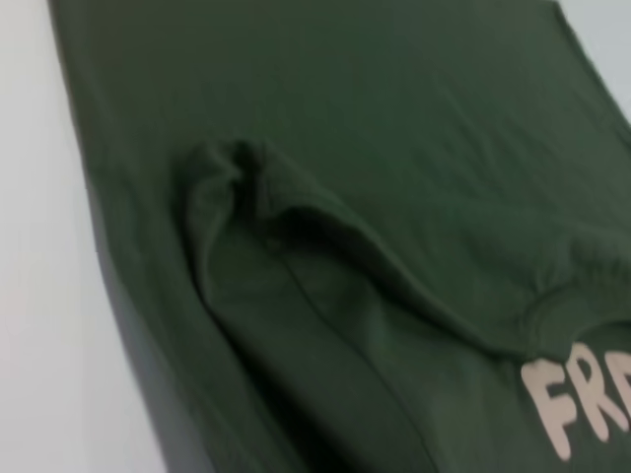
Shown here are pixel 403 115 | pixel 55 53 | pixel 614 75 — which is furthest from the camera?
pixel 614 75

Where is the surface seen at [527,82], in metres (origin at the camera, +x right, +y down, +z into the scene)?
(0.167, -0.121, 0.461)

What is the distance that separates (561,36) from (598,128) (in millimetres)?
110

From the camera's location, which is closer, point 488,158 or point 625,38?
point 488,158

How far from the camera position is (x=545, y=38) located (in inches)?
20.80

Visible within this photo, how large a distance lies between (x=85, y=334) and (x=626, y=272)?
33.6cm

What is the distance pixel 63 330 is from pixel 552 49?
484 mm

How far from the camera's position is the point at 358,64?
1.115ft

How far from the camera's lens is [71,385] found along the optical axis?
0.593 feet

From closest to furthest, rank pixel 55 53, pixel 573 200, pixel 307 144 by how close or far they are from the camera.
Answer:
pixel 55 53, pixel 307 144, pixel 573 200

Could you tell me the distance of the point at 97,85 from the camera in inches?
9.09

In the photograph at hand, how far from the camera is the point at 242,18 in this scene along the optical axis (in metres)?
0.299

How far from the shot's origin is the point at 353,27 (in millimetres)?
355

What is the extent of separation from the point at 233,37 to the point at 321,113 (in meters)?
0.055

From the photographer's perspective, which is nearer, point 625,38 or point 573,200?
point 573,200

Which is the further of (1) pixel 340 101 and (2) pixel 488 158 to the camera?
(2) pixel 488 158

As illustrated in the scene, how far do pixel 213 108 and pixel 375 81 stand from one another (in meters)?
0.120

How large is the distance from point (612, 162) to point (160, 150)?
0.387 metres

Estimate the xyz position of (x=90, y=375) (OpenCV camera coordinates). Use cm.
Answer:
(-6.7, 4.2, 18.5)

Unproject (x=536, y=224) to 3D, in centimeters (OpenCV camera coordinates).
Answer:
(13.5, -1.0, 35.9)

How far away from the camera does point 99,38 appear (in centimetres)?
24.2

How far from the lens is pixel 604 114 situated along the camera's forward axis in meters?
0.520

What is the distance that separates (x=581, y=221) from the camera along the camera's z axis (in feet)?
1.310
